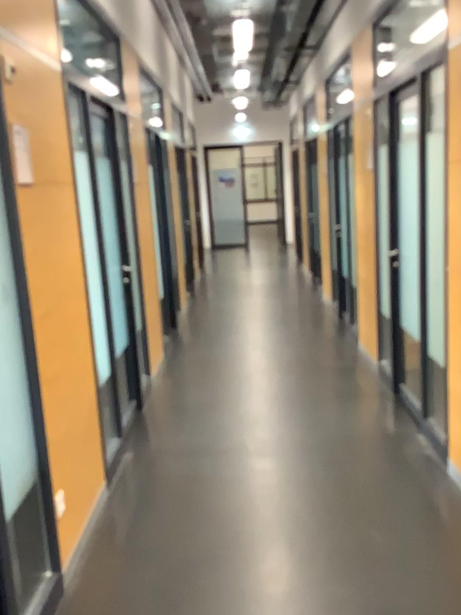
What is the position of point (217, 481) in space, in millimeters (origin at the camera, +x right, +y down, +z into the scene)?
(-69, 921, 4246)

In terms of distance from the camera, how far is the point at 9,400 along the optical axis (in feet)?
8.92

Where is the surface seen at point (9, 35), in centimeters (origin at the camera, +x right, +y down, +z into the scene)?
(-83, -101, 313)

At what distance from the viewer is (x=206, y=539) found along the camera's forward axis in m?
3.54

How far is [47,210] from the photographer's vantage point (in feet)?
11.3

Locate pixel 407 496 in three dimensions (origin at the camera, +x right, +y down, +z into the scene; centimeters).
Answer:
(86, 92, 387)

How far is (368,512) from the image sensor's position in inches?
146

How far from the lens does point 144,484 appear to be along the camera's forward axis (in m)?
4.29

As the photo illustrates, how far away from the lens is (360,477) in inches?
163

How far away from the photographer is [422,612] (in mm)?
2795

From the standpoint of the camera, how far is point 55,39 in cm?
372

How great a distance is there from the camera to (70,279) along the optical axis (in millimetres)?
3686
